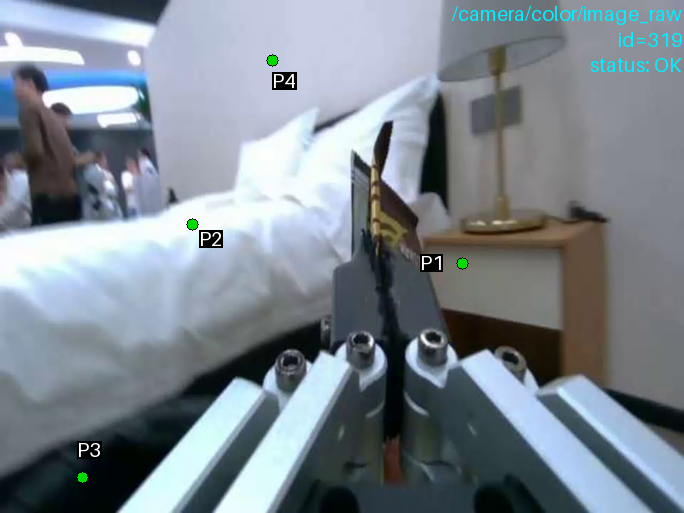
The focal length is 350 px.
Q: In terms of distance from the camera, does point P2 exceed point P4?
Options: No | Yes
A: No
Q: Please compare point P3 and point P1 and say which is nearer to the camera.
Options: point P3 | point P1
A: point P3
